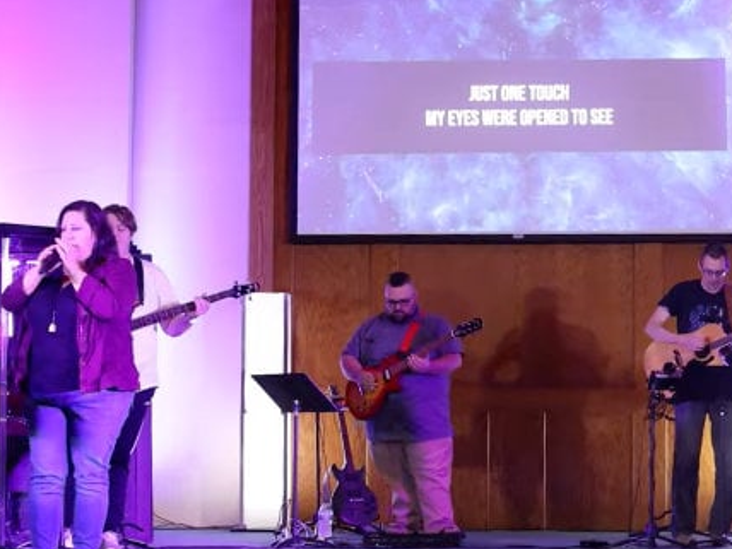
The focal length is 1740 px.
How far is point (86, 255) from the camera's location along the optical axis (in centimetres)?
724

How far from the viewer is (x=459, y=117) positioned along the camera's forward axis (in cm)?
1107

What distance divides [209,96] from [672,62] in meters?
2.98

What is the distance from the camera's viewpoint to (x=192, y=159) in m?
11.3

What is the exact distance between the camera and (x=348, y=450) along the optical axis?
388 inches

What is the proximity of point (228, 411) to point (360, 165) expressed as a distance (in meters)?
1.78

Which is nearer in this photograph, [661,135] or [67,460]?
[67,460]

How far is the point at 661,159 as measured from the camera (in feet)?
35.8

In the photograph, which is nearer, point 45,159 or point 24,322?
point 24,322

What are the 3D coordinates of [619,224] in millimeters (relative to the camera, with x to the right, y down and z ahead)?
(1599, -313, 10910)

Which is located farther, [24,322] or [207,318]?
[207,318]

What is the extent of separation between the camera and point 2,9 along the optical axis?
1151 centimetres

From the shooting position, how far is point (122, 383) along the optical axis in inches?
286

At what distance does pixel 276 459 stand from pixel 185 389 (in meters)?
1.04

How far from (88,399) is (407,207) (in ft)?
13.7

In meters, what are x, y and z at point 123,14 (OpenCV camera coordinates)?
(-1.55, -1.68, 11.39)

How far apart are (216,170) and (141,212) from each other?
0.56m

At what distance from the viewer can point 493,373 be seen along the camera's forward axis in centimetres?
1099

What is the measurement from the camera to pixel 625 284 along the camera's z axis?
10911 mm

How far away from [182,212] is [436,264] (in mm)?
1677

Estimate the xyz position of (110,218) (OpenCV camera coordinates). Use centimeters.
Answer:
(-123, -27, 856)
